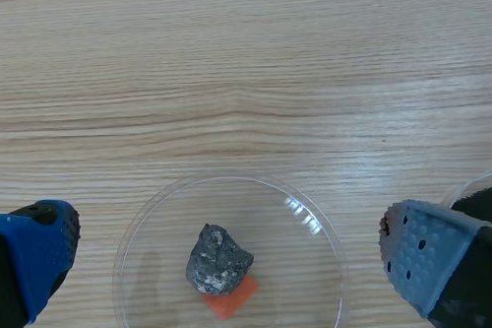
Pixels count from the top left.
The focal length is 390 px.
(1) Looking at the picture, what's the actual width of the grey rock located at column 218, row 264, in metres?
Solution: 0.022 m
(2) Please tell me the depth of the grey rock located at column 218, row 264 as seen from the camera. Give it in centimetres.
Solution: 14.9 cm
